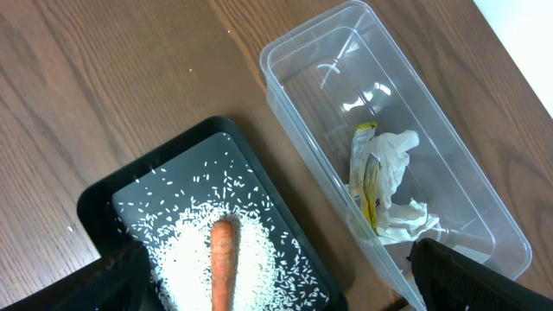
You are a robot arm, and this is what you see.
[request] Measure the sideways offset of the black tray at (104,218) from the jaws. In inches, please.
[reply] left 7.8 inches
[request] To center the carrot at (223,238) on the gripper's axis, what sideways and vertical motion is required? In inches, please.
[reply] left 2.4 inches / down 5.8 inches
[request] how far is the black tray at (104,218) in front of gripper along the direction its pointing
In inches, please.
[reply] 7.2 inches
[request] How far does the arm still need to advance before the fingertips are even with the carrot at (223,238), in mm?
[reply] 168 millimeters
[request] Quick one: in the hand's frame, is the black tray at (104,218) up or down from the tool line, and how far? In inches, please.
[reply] down 5.2 inches
